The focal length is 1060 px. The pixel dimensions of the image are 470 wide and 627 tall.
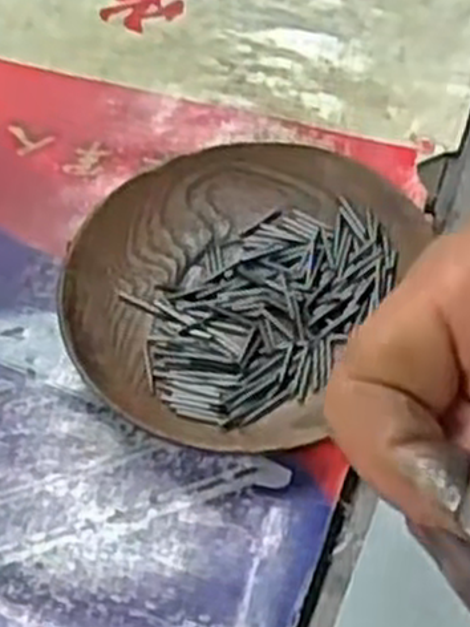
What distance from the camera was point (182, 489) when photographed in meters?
0.315

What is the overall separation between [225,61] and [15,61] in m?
0.084

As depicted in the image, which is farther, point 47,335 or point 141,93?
point 141,93

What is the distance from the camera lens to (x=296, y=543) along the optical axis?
30.1 cm

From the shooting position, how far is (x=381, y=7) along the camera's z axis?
42.8cm

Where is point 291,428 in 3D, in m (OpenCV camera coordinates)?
(0.017, 0.034, 0.312)

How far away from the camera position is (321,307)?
13.29 inches

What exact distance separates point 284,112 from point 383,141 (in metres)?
0.038

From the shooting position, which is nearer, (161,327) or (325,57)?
(161,327)

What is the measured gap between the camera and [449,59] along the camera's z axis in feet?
1.337

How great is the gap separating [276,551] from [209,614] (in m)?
0.026

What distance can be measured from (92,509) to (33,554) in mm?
21

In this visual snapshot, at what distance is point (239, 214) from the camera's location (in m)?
0.363

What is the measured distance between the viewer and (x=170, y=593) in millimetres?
296

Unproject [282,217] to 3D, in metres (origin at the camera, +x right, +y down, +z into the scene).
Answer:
(0.016, -0.032, 0.360)

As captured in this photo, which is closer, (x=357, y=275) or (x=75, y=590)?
(x=75, y=590)

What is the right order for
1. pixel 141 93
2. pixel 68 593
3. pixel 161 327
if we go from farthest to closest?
pixel 141 93
pixel 161 327
pixel 68 593

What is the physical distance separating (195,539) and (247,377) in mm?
52

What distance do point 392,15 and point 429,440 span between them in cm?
26.3

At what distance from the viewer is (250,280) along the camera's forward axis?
1.141 ft

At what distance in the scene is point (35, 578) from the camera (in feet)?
0.986

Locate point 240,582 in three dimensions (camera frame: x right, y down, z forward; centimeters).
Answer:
(0.2, 7.6, 29.7)

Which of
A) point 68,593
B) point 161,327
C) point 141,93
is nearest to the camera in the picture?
point 68,593
